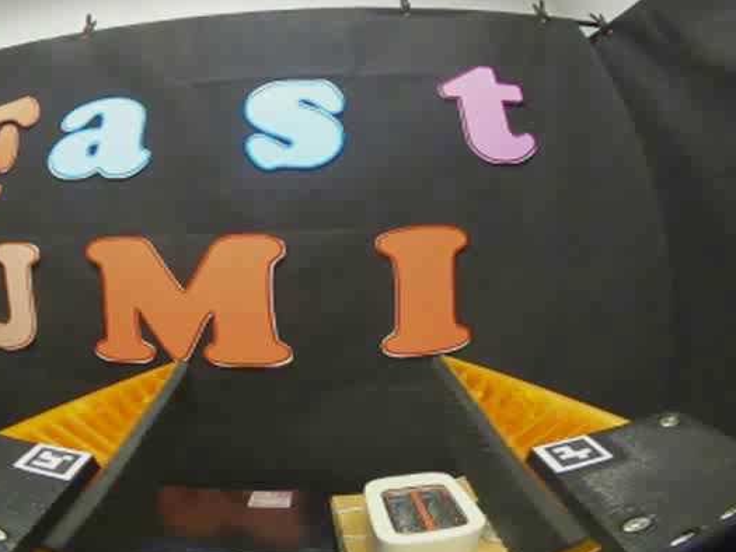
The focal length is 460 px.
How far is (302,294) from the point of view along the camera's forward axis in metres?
0.817

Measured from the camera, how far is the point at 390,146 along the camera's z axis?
0.889m

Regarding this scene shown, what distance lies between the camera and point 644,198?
3.270ft

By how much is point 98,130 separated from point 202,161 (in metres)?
0.255

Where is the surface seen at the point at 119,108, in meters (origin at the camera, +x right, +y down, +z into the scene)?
(-0.522, -0.394, 0.805)

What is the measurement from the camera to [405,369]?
83.3cm

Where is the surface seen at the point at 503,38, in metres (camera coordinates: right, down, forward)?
(0.377, -0.683, 1.005)

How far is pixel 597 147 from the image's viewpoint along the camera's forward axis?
0.991 m

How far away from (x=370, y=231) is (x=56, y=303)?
0.632m

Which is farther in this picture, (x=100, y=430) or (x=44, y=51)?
(x=44, y=51)

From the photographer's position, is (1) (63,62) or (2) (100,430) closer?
(2) (100,430)

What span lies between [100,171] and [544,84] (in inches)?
41.61

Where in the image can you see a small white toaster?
(424, 523)

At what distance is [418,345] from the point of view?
2.766ft

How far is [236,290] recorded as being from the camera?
799 millimetres

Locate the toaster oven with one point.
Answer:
(240, 542)

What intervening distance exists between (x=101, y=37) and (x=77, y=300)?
2.387 ft

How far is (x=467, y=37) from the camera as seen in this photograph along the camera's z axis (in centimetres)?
98.5
